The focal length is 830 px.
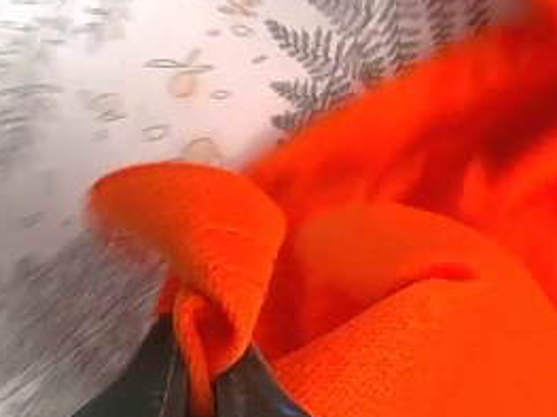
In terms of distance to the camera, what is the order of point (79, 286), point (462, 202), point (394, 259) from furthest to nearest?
point (462, 202)
point (79, 286)
point (394, 259)

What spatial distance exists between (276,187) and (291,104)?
3.0cm

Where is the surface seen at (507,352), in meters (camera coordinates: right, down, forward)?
(0.049, 0.031, 0.181)

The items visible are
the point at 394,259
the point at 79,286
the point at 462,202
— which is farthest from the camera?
the point at 462,202

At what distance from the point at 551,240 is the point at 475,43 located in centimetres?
7.8

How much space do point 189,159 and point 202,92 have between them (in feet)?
0.074

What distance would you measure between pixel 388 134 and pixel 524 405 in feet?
0.453

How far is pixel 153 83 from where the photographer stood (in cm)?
25.9

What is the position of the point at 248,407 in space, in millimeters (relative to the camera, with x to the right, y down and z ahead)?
(-4, 24, 98)

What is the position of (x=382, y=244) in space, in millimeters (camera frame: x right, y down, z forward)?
(23, 8, 191)

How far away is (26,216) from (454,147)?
0.506ft

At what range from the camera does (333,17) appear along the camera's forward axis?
0.292m

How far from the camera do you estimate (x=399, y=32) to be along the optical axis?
0.310 m

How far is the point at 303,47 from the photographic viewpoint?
0.944 feet

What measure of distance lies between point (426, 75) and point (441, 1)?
0.032m

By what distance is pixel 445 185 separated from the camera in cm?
30.3

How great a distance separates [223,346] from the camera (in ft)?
0.405

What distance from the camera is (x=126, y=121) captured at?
25.7 centimetres

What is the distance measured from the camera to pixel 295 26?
28.4 cm

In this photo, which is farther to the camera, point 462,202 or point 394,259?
point 462,202

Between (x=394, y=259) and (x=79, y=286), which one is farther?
(x=79, y=286)

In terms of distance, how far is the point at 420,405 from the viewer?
6.35 inches
